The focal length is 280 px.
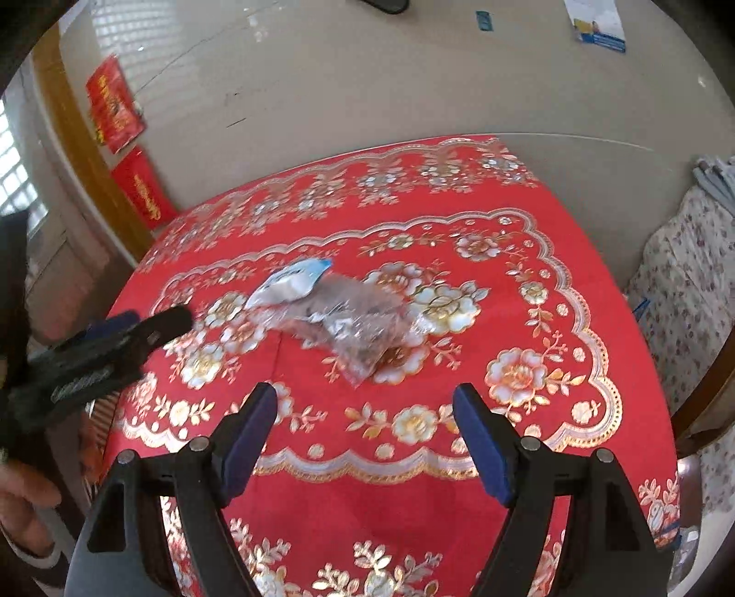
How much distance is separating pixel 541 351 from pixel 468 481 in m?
0.112

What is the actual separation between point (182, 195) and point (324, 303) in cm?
68.0

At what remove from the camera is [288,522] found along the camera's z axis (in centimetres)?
15.5

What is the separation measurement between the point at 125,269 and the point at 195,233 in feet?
1.373

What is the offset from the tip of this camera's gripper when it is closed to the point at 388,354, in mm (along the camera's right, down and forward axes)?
(18, -1, 94)

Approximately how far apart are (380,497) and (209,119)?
2.373 ft

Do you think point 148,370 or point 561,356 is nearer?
point 561,356

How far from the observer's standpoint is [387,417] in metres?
0.192

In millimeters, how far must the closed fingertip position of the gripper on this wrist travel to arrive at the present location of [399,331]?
80

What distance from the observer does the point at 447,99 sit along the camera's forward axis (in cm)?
43.2

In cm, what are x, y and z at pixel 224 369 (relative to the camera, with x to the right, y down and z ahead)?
(-14.1, 6.0, 25.6)

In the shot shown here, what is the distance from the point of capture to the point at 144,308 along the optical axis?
14.99 inches

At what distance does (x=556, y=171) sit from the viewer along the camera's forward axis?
50.1 cm

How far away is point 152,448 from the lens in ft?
0.693

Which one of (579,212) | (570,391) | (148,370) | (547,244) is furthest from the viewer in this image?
(579,212)

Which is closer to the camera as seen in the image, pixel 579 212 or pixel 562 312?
pixel 562 312

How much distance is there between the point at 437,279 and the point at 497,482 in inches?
8.30

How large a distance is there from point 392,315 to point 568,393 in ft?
0.480

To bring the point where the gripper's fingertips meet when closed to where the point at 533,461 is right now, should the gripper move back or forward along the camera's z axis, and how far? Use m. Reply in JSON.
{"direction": "back", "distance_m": 0.067}

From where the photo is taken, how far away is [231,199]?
21.86 inches

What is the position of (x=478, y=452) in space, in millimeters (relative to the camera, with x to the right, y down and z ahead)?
(39, 49, 83)

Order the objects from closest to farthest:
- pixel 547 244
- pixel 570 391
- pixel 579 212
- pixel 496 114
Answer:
pixel 570 391 → pixel 547 244 → pixel 496 114 → pixel 579 212

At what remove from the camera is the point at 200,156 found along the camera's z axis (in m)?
0.528

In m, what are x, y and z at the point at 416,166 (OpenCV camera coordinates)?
(0.087, -0.236, 0.420)

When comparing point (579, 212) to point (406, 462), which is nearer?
point (406, 462)

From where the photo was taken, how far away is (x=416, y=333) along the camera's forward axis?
0.229 meters

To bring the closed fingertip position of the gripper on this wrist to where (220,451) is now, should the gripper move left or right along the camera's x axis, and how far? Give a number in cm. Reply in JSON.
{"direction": "left", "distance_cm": 4.4}
